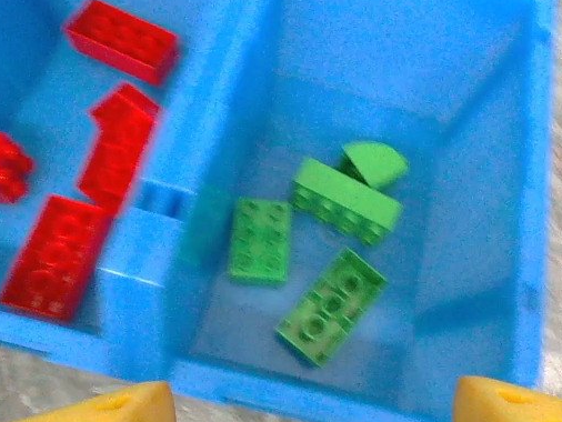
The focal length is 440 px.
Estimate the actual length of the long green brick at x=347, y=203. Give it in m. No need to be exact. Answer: 0.06
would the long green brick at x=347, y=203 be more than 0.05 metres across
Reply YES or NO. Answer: NO.
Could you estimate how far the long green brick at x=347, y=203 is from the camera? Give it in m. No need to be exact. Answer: 0.25
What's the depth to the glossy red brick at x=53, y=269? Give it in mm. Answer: 231
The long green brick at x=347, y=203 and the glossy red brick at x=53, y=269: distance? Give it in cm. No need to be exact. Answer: 16
